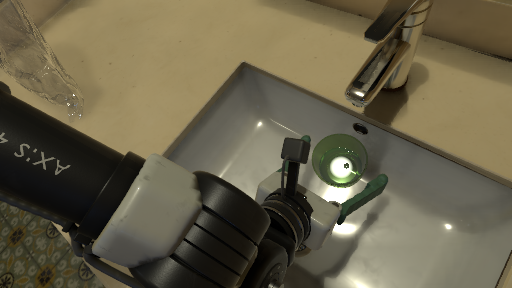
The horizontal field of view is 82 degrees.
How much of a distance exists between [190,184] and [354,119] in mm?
340

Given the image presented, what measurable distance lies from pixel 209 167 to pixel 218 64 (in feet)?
0.671

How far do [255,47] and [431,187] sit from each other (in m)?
0.387

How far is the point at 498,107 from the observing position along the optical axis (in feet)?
1.309

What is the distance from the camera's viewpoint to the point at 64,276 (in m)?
1.277

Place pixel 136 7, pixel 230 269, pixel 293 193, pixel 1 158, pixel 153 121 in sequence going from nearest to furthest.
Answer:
pixel 1 158
pixel 230 269
pixel 293 193
pixel 153 121
pixel 136 7

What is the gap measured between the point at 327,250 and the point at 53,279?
1.340m

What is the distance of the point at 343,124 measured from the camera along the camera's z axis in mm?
500

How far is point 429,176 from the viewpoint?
1.502ft

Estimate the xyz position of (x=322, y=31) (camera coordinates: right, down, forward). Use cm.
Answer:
(12.0, -20.4, 53.1)

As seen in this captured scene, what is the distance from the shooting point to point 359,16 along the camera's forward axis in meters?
0.527

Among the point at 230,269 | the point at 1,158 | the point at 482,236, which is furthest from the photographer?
the point at 482,236

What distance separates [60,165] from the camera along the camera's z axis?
173 mm

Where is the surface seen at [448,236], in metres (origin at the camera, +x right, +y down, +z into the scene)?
(0.303, 0.146, 0.461)

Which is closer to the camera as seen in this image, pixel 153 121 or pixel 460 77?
pixel 460 77

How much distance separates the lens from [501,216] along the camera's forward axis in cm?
40.7

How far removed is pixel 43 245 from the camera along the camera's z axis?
137.0 cm

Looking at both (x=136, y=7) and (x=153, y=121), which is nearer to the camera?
(x=153, y=121)

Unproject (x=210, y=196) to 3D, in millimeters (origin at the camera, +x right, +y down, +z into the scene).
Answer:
(-32, 37, 205)

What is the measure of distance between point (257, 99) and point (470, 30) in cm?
37.1

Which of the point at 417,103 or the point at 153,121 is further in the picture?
the point at 153,121

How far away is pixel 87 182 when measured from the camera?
178 mm

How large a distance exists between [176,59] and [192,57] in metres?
0.034
